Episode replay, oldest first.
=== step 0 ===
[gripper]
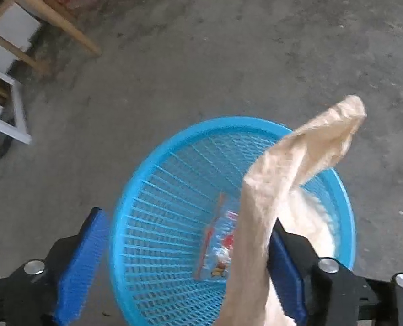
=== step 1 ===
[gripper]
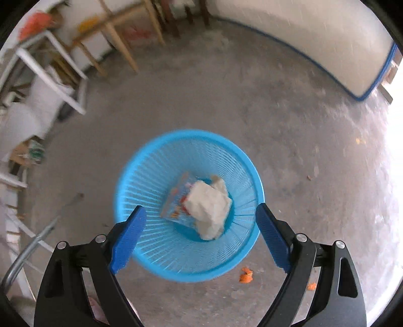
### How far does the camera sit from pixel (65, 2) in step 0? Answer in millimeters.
1012 millimetres

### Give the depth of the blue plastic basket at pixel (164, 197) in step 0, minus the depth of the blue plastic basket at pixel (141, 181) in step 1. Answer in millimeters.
45 millimetres

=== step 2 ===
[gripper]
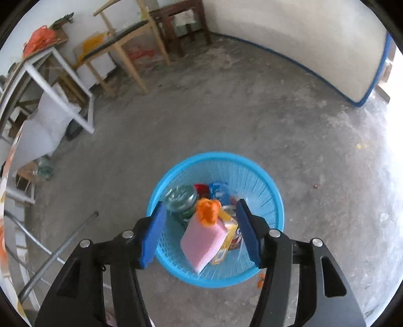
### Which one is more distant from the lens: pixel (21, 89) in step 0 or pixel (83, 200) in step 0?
Pixel (21, 89) in step 0

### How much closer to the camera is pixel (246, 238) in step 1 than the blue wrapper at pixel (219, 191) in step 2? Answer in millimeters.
115 millimetres

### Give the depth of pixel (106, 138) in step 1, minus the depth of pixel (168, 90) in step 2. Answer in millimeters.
-167 millimetres

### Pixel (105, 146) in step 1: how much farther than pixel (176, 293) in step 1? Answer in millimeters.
235 millimetres

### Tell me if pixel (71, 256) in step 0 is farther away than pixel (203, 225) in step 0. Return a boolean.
False

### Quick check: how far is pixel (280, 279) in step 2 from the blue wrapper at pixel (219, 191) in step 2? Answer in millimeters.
292 millimetres

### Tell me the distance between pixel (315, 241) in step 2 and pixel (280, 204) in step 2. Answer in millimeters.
170 millimetres

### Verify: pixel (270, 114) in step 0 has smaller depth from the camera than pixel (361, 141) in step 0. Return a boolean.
False

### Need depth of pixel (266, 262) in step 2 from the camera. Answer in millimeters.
63 millimetres

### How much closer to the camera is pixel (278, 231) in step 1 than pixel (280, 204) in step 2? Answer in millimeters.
148 millimetres

